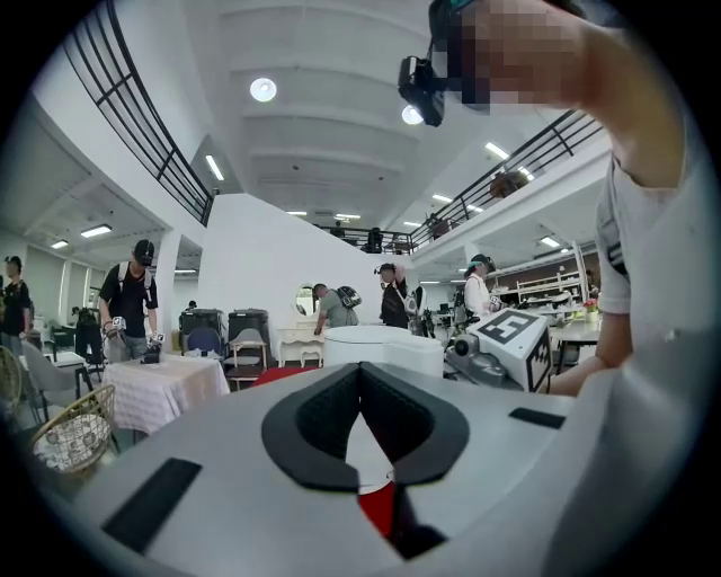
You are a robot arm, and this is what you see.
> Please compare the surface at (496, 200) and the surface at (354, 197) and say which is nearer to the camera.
The surface at (496, 200)
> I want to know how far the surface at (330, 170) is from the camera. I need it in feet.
13.9 feet
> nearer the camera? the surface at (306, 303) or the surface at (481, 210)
The surface at (306, 303)
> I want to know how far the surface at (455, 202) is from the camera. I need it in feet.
13.2 feet
